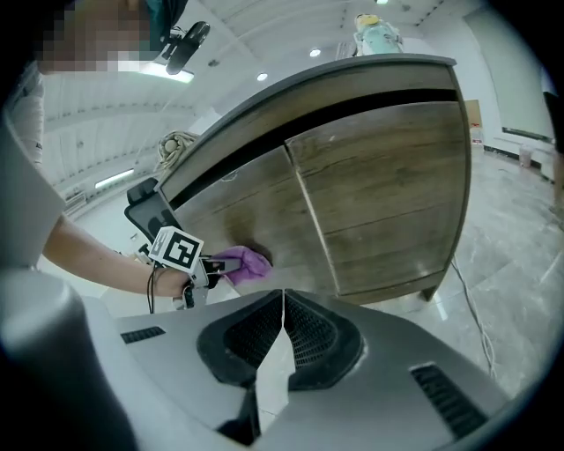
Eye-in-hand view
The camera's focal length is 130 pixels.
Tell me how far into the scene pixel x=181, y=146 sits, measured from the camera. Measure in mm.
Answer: 230
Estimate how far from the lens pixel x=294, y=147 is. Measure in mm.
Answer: 207
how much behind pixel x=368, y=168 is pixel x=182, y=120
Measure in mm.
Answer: 2053
